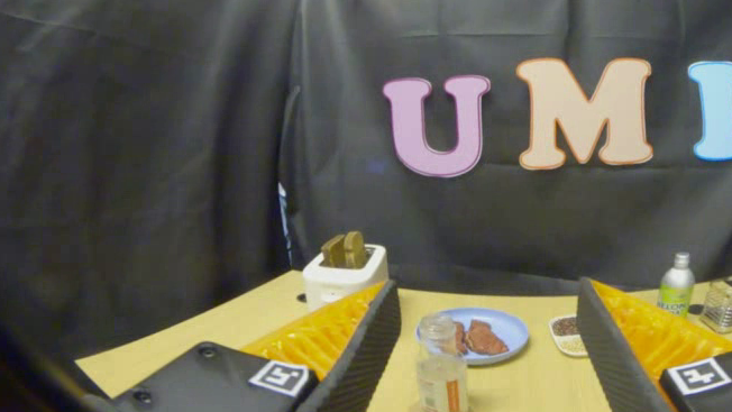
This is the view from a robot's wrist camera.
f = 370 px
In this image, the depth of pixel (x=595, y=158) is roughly 30.2 inches.
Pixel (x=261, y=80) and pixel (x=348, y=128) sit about 12.9 inches from each other.
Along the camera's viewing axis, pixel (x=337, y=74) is 41.8 inches out.
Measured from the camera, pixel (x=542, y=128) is 32.2 inches away.
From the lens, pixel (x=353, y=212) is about 45.5 inches away.
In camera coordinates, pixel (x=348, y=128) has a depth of 42.9 inches.
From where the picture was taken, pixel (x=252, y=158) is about 42.0 inches away.
